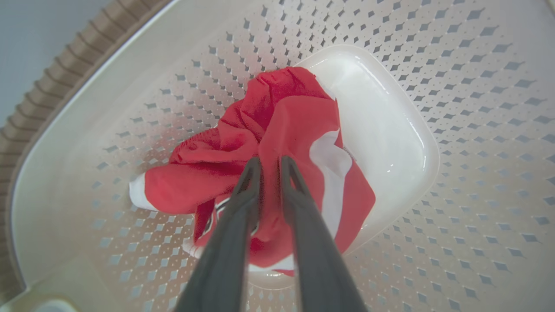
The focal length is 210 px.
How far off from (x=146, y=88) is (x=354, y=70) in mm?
196

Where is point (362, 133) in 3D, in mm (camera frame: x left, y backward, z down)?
(-94, -229, -18)

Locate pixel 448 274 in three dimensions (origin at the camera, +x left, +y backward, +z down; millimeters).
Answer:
(-130, -152, 93)

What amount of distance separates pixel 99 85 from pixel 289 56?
134mm

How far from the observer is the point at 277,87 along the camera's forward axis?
0.180 metres

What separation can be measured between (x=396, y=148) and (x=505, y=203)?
9.7 cm

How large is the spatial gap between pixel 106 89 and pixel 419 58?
239 mm

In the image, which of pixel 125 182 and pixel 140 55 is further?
pixel 125 182

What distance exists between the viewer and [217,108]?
181mm

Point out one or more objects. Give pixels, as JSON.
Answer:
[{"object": "cream basket", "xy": [477, 130]}]

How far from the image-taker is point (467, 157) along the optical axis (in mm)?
200

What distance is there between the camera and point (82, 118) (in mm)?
101

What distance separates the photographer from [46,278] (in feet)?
0.316

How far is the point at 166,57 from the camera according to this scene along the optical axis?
109mm

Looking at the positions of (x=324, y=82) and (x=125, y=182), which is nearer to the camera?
(x=125, y=182)

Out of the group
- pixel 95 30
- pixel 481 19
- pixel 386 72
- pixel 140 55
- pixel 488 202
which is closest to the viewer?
pixel 95 30

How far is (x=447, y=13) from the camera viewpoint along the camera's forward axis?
14.6cm

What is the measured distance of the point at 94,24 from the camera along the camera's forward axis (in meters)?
0.076
